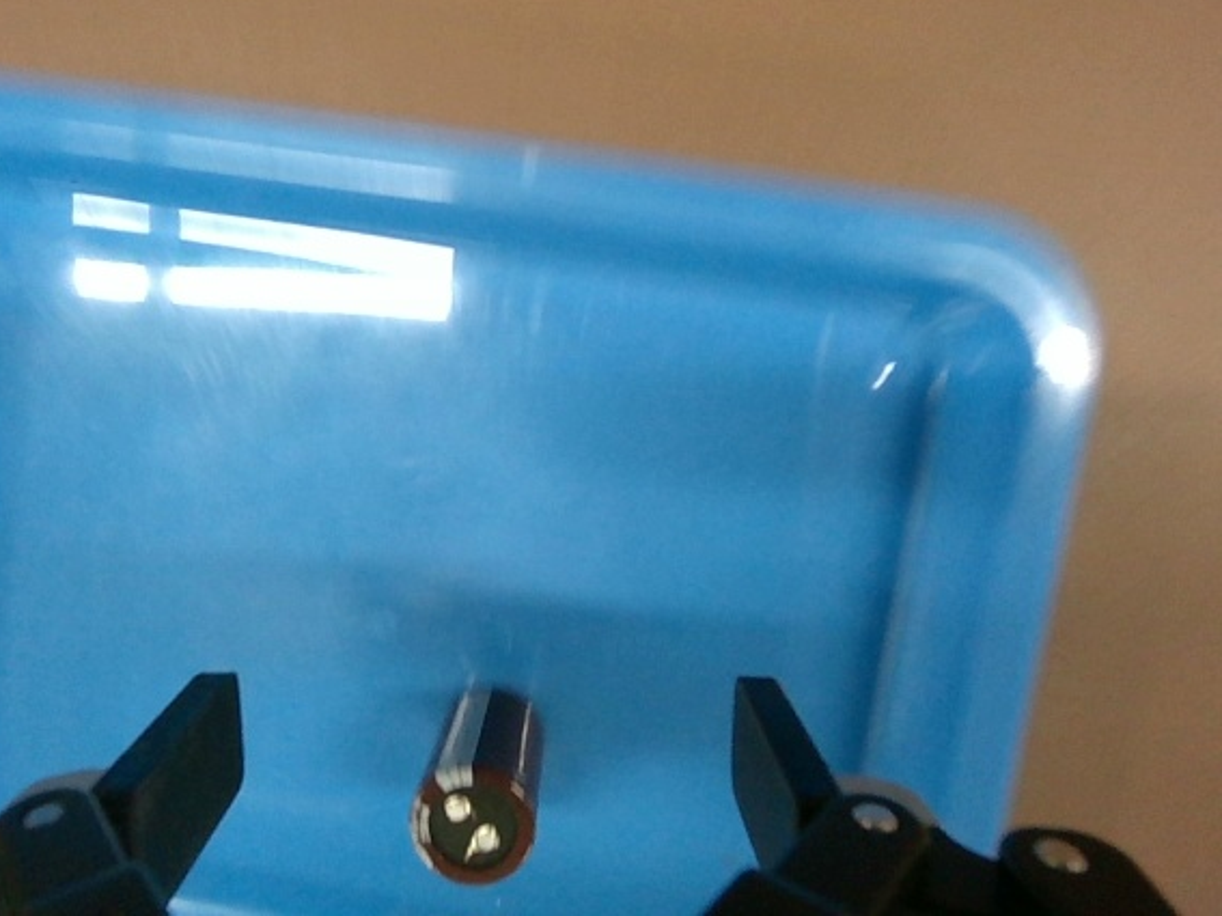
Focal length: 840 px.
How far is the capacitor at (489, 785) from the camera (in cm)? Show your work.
True size ≈ 2.8 cm
Edge pixels: (423, 781), (537, 789)
Size in pixels = √((537 - 423)² + (789 - 781)²) = 114 px
Distance from the camera = focal length · true size / size in pixels = 840 · 2.8 / 114 = 20.6 cm
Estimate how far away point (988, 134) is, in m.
0.23
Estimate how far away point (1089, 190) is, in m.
0.23
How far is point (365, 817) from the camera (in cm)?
24.8
